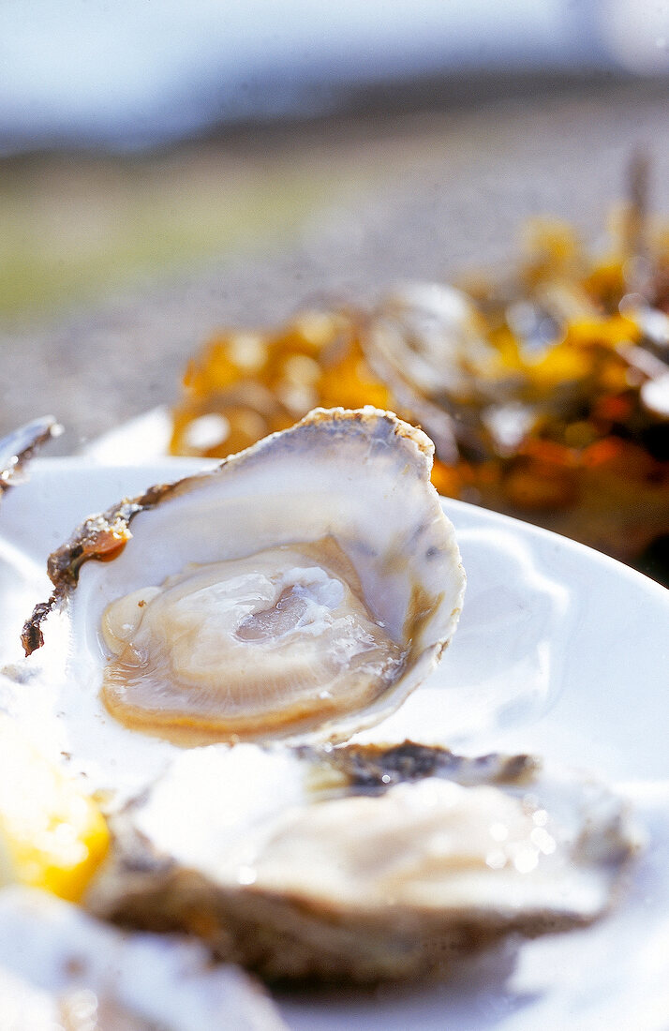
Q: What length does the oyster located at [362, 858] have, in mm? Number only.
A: 90
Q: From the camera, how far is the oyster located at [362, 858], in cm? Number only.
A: 23.6
